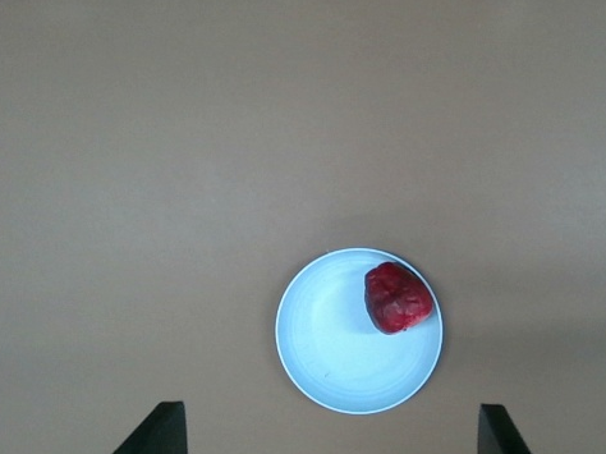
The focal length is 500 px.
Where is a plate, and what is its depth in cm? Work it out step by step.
Location: (349, 367)
Endpoints: (276, 331), (441, 331)
Size in the image = 441 - 276 = 165 px
Real size ~ 20.0 cm
Distance = focal length * real size / size in the image = 500 * 20.0 / 165 = 60.6 cm
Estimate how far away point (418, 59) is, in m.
0.613
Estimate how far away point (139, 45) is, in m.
0.619
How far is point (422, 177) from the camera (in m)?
0.615
